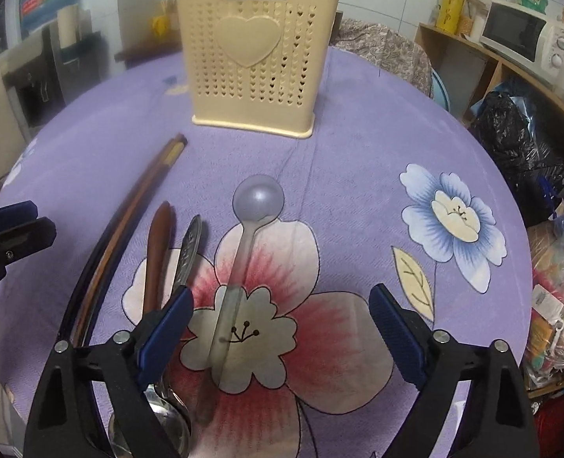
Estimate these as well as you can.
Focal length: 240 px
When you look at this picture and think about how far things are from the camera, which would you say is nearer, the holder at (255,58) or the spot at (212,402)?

The spot at (212,402)

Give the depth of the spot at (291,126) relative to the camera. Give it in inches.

8.8 in

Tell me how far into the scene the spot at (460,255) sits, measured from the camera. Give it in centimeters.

16.5 cm

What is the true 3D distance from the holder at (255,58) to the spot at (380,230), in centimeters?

17.5 cm

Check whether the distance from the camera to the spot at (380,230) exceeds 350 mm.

No

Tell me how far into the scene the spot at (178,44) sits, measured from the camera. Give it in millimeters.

592 mm

